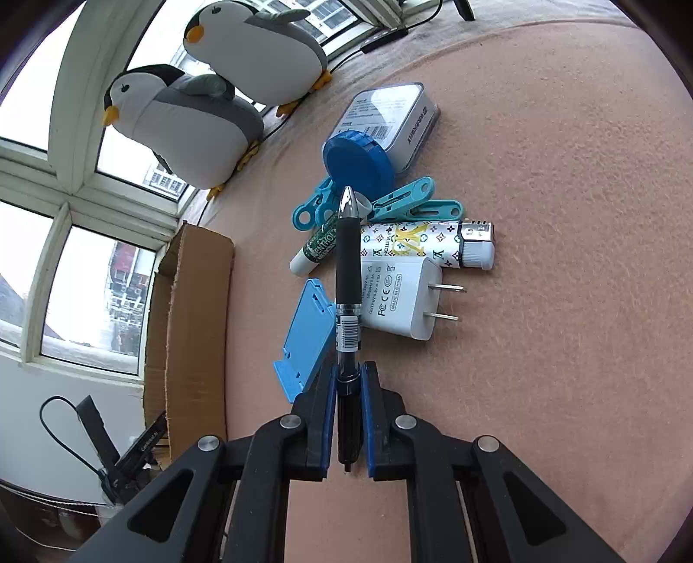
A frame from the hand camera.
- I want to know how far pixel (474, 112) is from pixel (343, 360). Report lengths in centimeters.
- 17.0 cm.
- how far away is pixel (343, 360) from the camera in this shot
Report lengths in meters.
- 0.108 m.
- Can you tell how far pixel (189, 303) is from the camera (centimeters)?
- 22.1 cm.
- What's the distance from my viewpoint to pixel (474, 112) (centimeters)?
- 12.7 cm.
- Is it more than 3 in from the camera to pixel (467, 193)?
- Yes.
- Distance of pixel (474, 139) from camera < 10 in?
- Yes.
